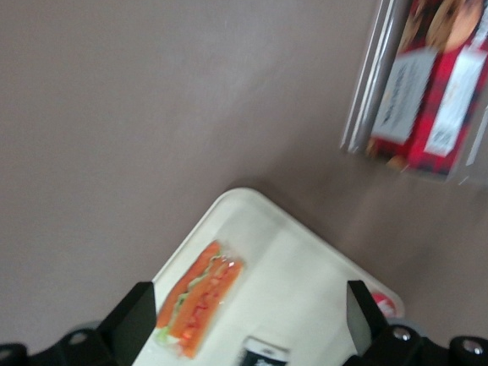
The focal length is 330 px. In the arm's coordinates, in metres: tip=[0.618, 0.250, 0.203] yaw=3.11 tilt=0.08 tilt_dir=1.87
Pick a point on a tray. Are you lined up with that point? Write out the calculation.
Tray: at (296, 264)
Going straight down, the gripper lands at: (261, 183)
Offset right in the image ≈ 0.037 m
Offset up in the image ≈ -0.097 m
Image right, in the arm's axes = (cos(yaw), sin(yaw)) = (cos(3.11), sin(3.11)) = (-1.000, 0.032)
Image up, in the arm's axes = (-sin(yaw), cos(yaw)) = (-0.032, -1.000)
Move = offset right × image right + offset up × image up = 0.037 × (-1.000, 0.032) + (-0.097) × (-0.032, -1.000) = (-0.034, 0.098) m
Goal = tip + move = (0.618, 0.250) + (-0.034, 0.098) = (0.584, 0.348) m
Length of the move = √((-0.034)² + 0.098²) = 0.104 m
Lined up (within 0.02 m)? 0.104 ≥ 0.02, so no
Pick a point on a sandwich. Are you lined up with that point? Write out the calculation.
Sandwich: at (200, 296)
Going straight down, the gripper lands at: (261, 183)
Offset right in the image ≈ -0.061 m
Offset up in the image ≈ -0.095 m
Image right, in the arm's axes = (cos(yaw), sin(yaw)) = (cos(3.11), sin(3.11)) = (-1.000, 0.032)
Image up, in the arm's axes = (-sin(yaw), cos(yaw)) = (-0.032, -1.000)
Move = offset right × image right + offset up × image up = -0.061 × (-1.000, 0.032) + (-0.095) × (-0.032, -1.000) = (0.064, 0.093) m
Goal = tip + move = (0.618, 0.250) + (0.064, 0.093) = (0.682, 0.343) m
Length of the move = √(0.064² + 0.093²) = 0.113 m
Lined up (within 0.02 m)? 0.113 ≥ 0.02, so no
